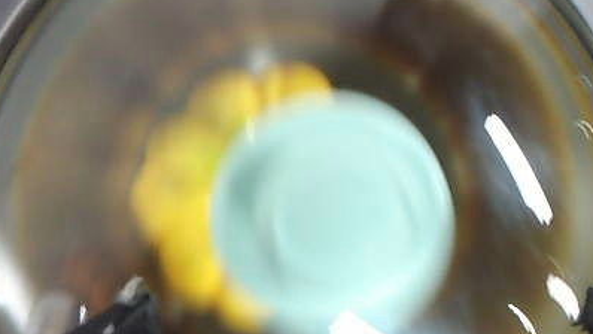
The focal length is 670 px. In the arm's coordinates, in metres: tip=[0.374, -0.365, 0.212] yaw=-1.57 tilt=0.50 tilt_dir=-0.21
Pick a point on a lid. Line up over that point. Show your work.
Lid: pixel (163, 123)
Going straight down, the gripper lands at: (373, 304)
Offset right in the image ≈ -0.047 m
Offset up in the image ≈ 0.040 m
Image right, in the arm's axes = (cos(yaw), sin(yaw)) = (cos(-1.57), sin(-1.57)) = (0.001, -1.000)
Image up, in the arm's axes = (-sin(yaw), cos(yaw)) = (1.000, 0.001)
Move = offset right × image right + offset up × image up = -0.047 × (0.001, -1.000) + 0.040 × (1.000, 0.001) = (0.040, 0.047) m
Goal = tip + move = (0.374, -0.365) + (0.040, 0.047) = (0.414, -0.318) m
Distance to move = √(0.040² + 0.047²) = 0.062 m
Lined up to begin with (within 0.02 m)? 0.062 ≥ 0.02, so no
